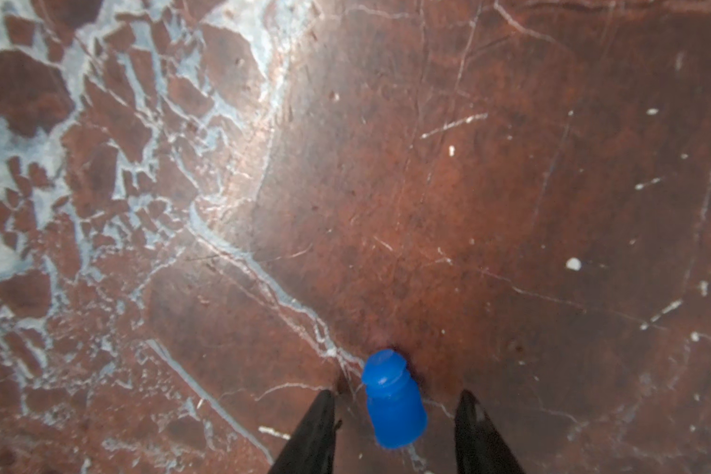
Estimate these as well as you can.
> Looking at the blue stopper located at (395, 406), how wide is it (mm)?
15
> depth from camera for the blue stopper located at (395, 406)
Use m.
0.088
